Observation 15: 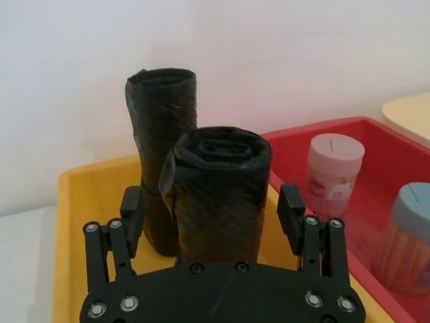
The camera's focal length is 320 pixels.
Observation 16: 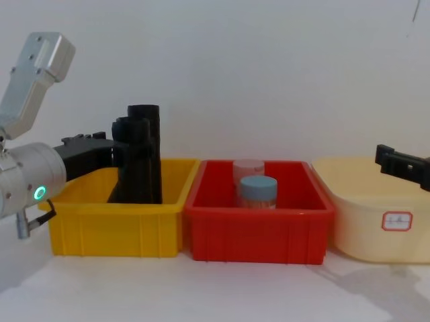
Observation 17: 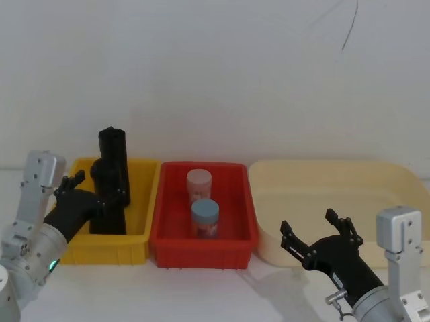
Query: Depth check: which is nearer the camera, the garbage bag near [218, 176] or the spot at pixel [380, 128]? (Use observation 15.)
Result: the garbage bag near [218, 176]
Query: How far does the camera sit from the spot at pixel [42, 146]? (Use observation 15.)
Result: roughly 331 millimetres
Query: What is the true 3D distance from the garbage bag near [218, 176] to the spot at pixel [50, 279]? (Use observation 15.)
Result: roughly 238 millimetres
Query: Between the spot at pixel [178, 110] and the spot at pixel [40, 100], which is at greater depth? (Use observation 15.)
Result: the spot at pixel [40, 100]
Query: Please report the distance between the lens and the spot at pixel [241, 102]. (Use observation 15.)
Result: roughly 375 millimetres
